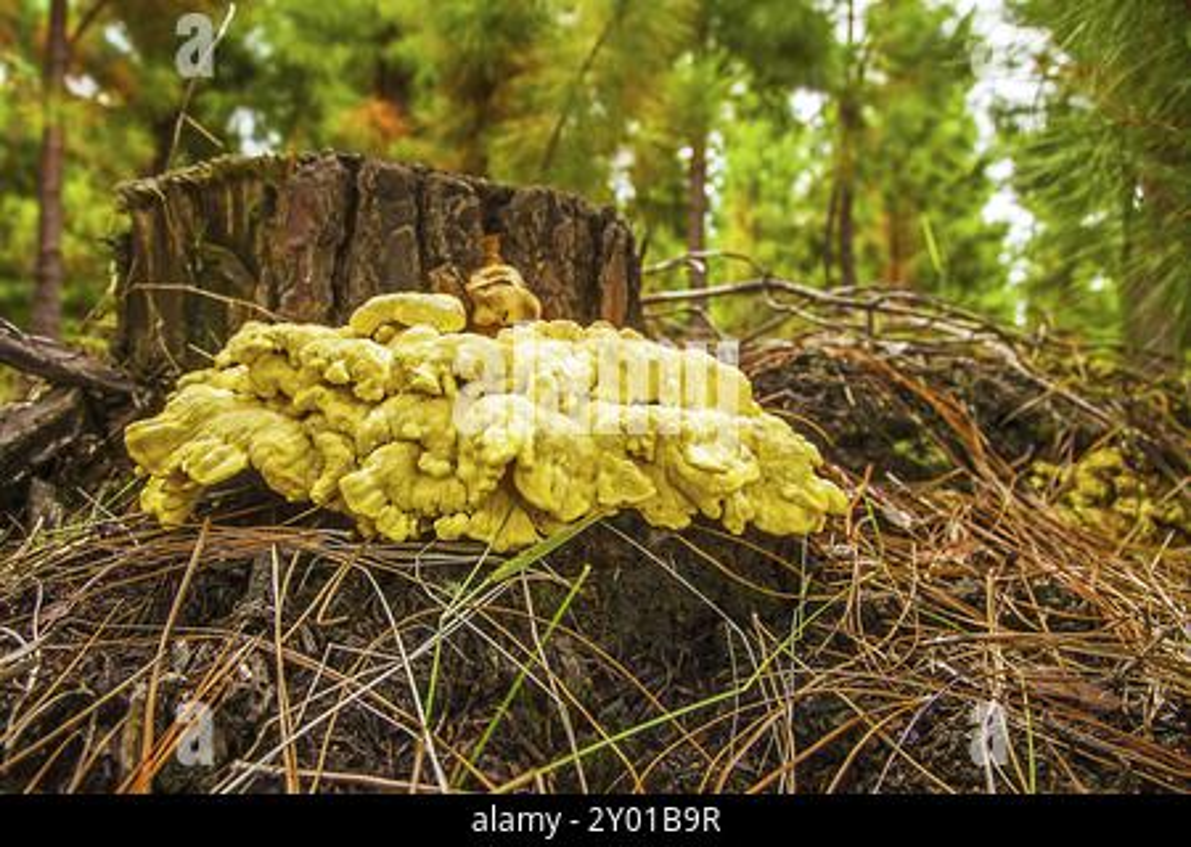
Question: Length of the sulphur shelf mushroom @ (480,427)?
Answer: about 0.380m

